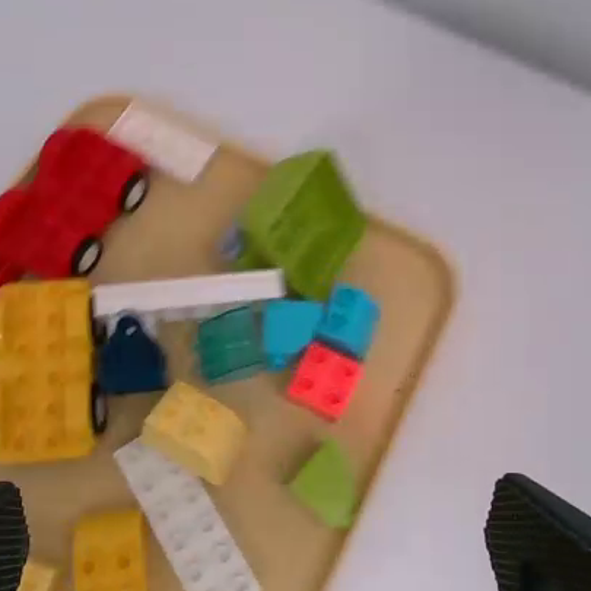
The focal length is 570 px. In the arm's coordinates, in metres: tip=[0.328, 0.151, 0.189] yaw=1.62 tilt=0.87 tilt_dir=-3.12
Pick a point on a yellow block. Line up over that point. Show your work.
Yellow block: pixel (194, 434)
Spot straight below the gripper: (245, 540)
Offset right in the picture: about -0.026 m
Offset up in the picture: about 0.048 m
Picture right, in the arm's axes = (cos(yaw), sin(yaw)) = (cos(1.62), sin(1.62)) = (-0.049, 0.999)
Picture up, in the arm's axes = (-sin(yaw), cos(yaw)) = (-0.999, -0.049)
Move = offset right * picture right + offset up * picture up = -0.026 * (-0.049, 0.999) + 0.048 * (-0.999, -0.049) = (-0.047, -0.028) m
Goal = tip + move = (0.328, 0.151) + (-0.047, -0.028) = (0.281, 0.123) m
Length of the move = sqrt((-0.047)^2 + (-0.028)^2) = 0.055 m
Lined up before the move (within 0.02 m)? 0.055 >= 0.02, so no
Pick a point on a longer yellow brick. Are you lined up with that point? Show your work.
Longer yellow brick: pixel (114, 581)
Spot straight below the gripper: (245, 540)
Offset right in the picture: about -0.063 m
Offset up in the picture: about -0.019 m
Picture right, in the arm's axes = (cos(yaw), sin(yaw)) = (cos(1.62), sin(1.62)) = (-0.049, 0.999)
Picture up, in the arm's axes = (-sin(yaw), cos(yaw)) = (-0.999, -0.049)
Move = offset right * picture right + offset up * picture up = -0.063 * (-0.049, 0.999) + (-0.019) * (-0.999, -0.049) = (0.022, -0.062) m
Goal = tip + move = (0.328, 0.151) + (0.022, -0.062) = (0.350, 0.089) m
Length of the move = sqrt(0.022^2 + (-0.062)^2) = 0.066 m
Lined up (within 0.02 m)? 0.066 >= 0.02, so no
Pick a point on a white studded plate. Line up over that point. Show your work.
White studded plate: pixel (187, 531)
Spot straight below the gripper: (245, 540)
Offset right in the picture: about -0.029 m
Offset up in the picture: about 0.003 m
Picture right, in the arm's axes = (cos(yaw), sin(yaw)) = (cos(1.62), sin(1.62)) = (-0.049, 0.999)
Picture up, in the arm's axes = (-sin(yaw), cos(yaw)) = (-0.999, -0.049)
Move = offset right * picture right + offset up * picture up = -0.029 * (-0.049, 0.999) + 0.003 * (-0.999, -0.049) = (-0.002, -0.029) m
Goal = tip + move = (0.328, 0.151) + (-0.002, -0.029) = (0.326, 0.122) m
Length of the move = sqrt((-0.002)^2 + (-0.029)^2) = 0.029 m
Lined up before the move (within 0.02 m)? 0.029 >= 0.02, so no
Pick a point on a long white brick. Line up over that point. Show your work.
Long white brick: pixel (187, 294)
Spot straight below the gripper: (245, 540)
Offset right in the picture: about -0.031 m
Offset up in the picture: about 0.119 m
Picture right, in the arm's axes = (cos(yaw), sin(yaw)) = (cos(1.62), sin(1.62)) = (-0.049, 0.999)
Picture up, in the arm's axes = (-sin(yaw), cos(yaw)) = (-0.999, -0.049)
Move = offset right * picture right + offset up * picture up = -0.031 * (-0.049, 0.999) + 0.119 * (-0.999, -0.049) = (-0.117, -0.037) m
Goal = tip + move = (0.328, 0.151) + (-0.117, -0.037) = (0.211, 0.114) m
Length of the move = sqrt((-0.117)^2 + (-0.037)^2) = 0.123 m
Lined up before the move (within 0.02 m)? 0.123 >= 0.02, so no
